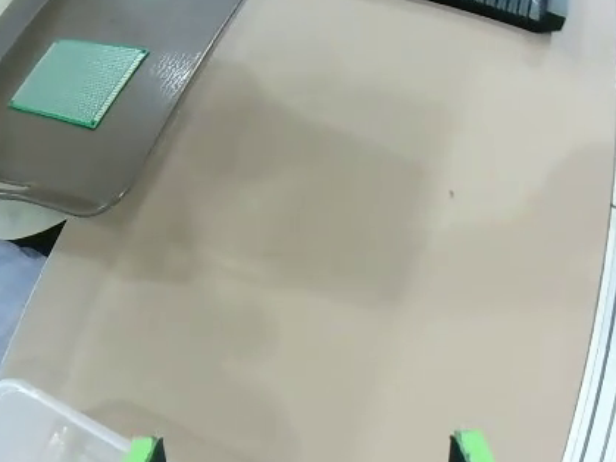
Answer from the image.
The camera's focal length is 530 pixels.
How far is pixel (183,194) from me, looking through this camera (centimetres)? Answer: 58.2 centimetres
What's the distance to pixel (310,250) from the camera position (centimetres)? Answer: 54.7 centimetres
What depth does the camera see pixel (565,372) at (centimetres)? Answer: 48.0 centimetres
